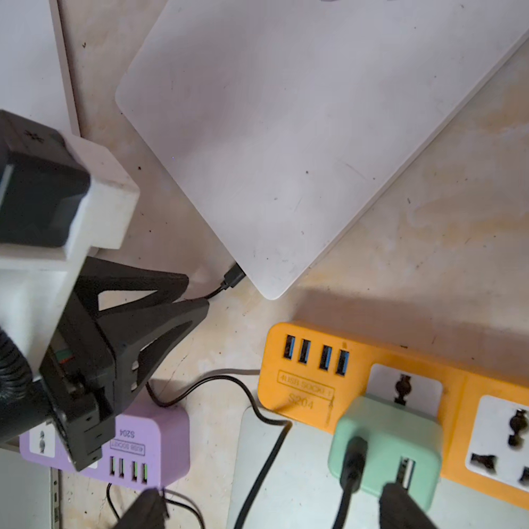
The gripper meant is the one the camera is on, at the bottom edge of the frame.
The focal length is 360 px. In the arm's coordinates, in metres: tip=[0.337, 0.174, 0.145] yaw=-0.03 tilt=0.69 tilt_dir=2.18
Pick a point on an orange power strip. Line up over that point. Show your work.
Orange power strip: at (526, 443)
Where the gripper would land: (330, 456)
Gap right in the image: about 0.074 m
Gap up in the image: about 0.003 m
Image right, in the arm's axes = (cos(yaw), sin(yaw)) = (cos(-0.03), sin(-0.03)) = (1.000, -0.030)
Image up, in the arm's axes = (-sin(yaw), cos(yaw)) = (0.030, 1.000)
Move = gap right * image right + gap up * image up = 0.074 * (1.000, -0.030) + 0.003 * (0.030, 1.000) = (0.074, 0.001) m
Goal = tip + move = (0.337, 0.174) + (0.074, 0.001) = (0.411, 0.175) m
Length of the move = sqrt(0.074^2 + 0.001^2) = 0.074 m
Already lined up (within 0.02 m)? 0.074 >= 0.02, so no
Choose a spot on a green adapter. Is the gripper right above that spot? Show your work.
Green adapter: at (388, 453)
Where the gripper would land: (330, 456)
Gap right in the image: about 0.023 m
Gap up in the image: about 0.005 m
Image right, in the arm's axes = (cos(yaw), sin(yaw)) = (cos(-0.03), sin(-0.03)) = (1.000, -0.030)
Image up, in the arm's axes = (-sin(yaw), cos(yaw)) = (0.030, 1.000)
Move = gap right * image right + gap up * image up = 0.023 * (1.000, -0.030) + 0.005 * (0.030, 1.000) = (0.023, 0.004) m
Goal = tip + move = (0.337, 0.174) + (0.023, 0.004) = (0.360, 0.178) m
Length of the move = sqrt(0.023^2 + 0.004^2) = 0.023 m
Lined up (within 0.02 m)? 0.023 >= 0.02, so no
